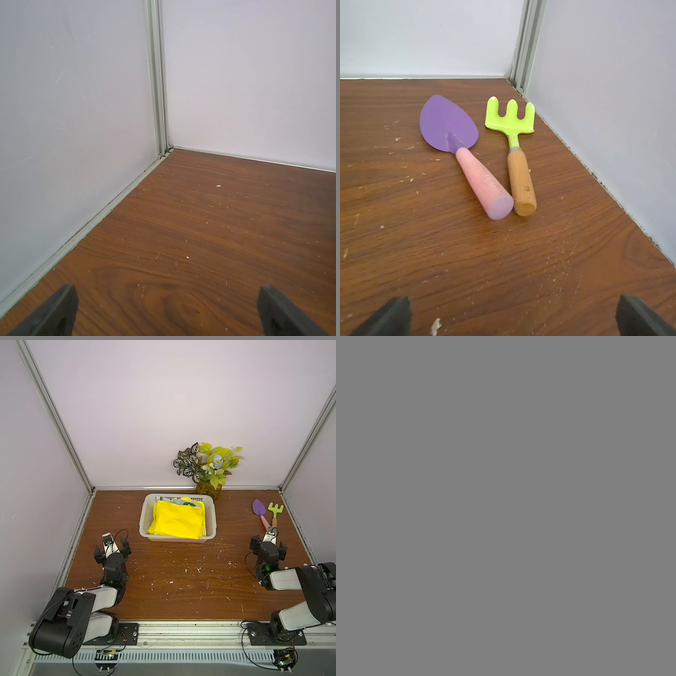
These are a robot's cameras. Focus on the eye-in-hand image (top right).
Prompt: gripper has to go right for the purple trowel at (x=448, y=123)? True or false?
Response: False.

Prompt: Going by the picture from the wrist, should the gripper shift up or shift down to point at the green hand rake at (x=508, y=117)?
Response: up

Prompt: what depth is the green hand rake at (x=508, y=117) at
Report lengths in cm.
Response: 34.1

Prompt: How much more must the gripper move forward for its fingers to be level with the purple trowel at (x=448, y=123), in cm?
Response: 25.5

